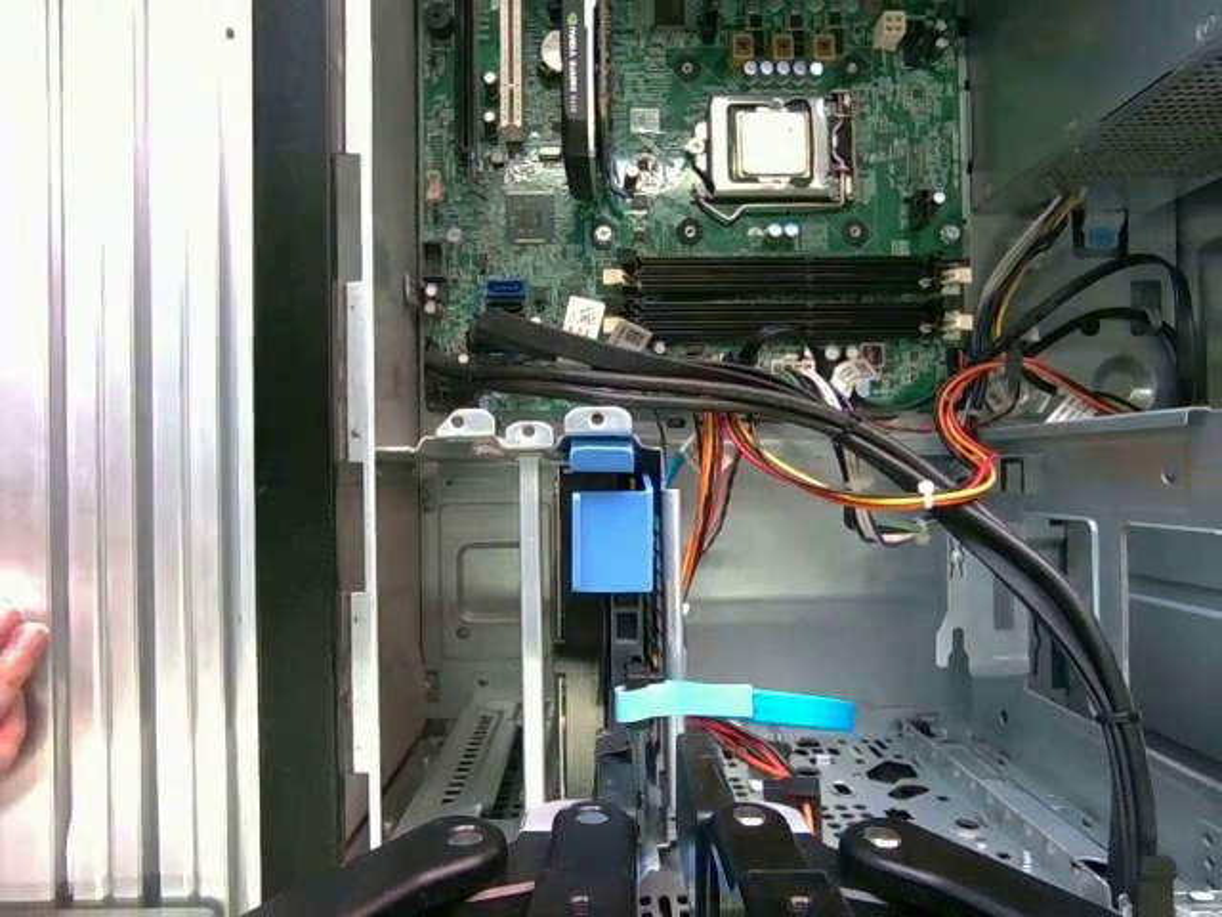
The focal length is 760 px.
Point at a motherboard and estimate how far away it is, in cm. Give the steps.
Pixel: (680, 176)
Edge pixels: (422, 200), (961, 200)
Size in pixels = 961 − 422 = 539 px
Physical size ≈ 24.5 cm
Distance = focal length × physical size / size in pixels = 760 × 24.5 / 539 = 34.5 cm
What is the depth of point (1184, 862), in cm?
22.1
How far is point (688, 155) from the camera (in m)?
0.340
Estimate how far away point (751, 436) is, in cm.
28.0
